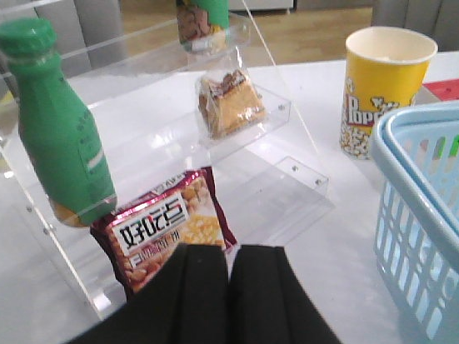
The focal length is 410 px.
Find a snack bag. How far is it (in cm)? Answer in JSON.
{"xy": [139, 235], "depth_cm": 41.2}
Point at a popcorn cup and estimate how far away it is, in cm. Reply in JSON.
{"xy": [368, 85], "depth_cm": 56.3}
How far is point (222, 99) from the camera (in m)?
0.493
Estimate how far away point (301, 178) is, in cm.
62.6
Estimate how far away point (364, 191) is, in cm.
60.1
